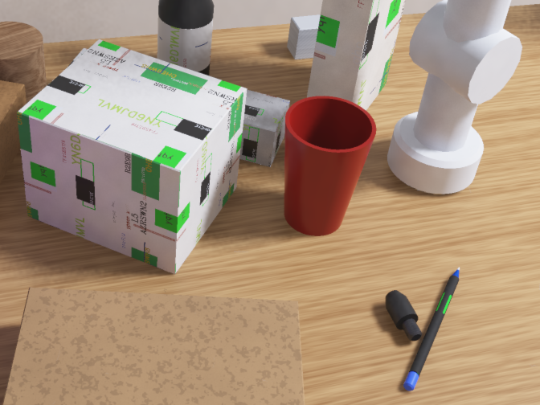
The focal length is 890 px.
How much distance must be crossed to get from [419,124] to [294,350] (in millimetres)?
248

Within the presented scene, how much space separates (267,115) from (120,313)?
233 mm

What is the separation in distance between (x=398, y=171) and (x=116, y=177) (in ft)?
0.81

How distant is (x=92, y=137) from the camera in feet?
1.90

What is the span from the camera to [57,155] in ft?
1.97

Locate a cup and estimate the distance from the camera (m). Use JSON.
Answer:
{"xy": [320, 169], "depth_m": 0.618}

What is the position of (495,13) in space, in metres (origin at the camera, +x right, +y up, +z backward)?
(0.158, 0.132, -0.624)

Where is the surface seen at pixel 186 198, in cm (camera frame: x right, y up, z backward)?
(-5.6, 0.3, -59.4)

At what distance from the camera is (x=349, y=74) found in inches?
28.41

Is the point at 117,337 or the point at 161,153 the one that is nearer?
the point at 117,337

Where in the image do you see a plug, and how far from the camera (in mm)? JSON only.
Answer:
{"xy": [402, 314], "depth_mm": 603}

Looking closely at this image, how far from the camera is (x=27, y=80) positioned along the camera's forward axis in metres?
0.71

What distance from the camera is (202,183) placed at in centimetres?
61.6

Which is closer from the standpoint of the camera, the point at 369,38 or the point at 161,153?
the point at 161,153

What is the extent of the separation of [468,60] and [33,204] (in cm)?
32.9

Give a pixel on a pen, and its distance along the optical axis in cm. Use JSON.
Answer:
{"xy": [431, 332], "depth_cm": 60.5}

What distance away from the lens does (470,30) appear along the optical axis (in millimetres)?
634

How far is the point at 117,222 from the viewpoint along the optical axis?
2.026 feet

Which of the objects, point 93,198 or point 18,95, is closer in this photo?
point 93,198

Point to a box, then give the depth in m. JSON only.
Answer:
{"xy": [132, 153], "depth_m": 0.571}

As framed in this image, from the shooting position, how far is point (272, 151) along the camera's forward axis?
0.71 metres
